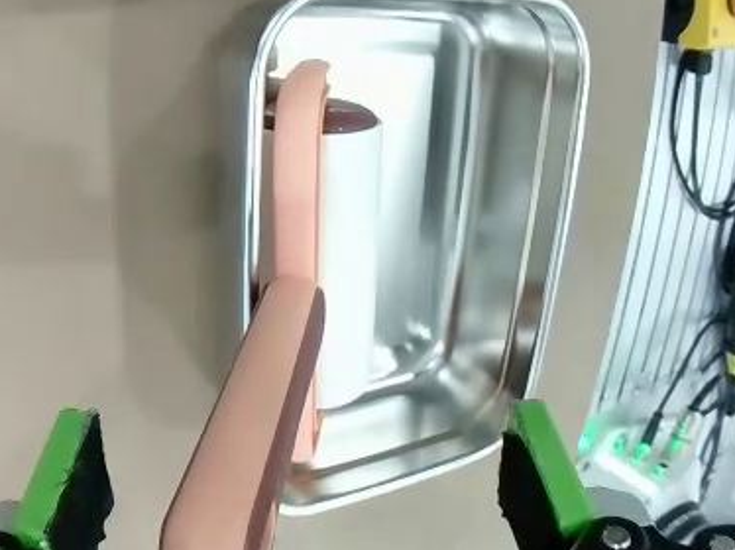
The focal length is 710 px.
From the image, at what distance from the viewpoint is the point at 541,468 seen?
12.0 centimetres

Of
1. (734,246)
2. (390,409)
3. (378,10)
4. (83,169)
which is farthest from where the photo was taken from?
(734,246)

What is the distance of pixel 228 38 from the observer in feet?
0.747

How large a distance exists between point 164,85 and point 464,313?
0.535 ft

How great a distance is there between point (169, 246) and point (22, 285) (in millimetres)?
54

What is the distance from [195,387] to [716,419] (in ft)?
2.507

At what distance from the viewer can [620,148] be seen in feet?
1.139

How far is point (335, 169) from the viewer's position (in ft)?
0.699

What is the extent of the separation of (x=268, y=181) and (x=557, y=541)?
5.19 inches

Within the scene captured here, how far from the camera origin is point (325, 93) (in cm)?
19.5

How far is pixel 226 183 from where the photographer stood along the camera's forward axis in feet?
0.814

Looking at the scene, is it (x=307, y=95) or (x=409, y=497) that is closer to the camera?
(x=307, y=95)

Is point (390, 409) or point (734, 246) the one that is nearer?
point (390, 409)

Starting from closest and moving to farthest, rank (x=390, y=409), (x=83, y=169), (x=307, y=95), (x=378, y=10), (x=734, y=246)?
(x=307, y=95) → (x=83, y=169) → (x=378, y=10) → (x=390, y=409) → (x=734, y=246)

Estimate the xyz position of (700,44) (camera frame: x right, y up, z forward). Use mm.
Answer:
(269, 177, 508)

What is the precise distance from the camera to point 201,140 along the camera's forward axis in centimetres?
23.7

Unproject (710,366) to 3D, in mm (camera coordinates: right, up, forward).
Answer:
(408, -112, 781)

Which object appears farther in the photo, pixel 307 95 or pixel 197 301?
pixel 197 301

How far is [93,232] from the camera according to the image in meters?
0.230

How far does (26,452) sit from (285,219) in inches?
5.70

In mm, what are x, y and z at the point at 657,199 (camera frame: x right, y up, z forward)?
(267, 65, 617)

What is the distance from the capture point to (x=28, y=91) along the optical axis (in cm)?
20.1

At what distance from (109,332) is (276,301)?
3.50 inches
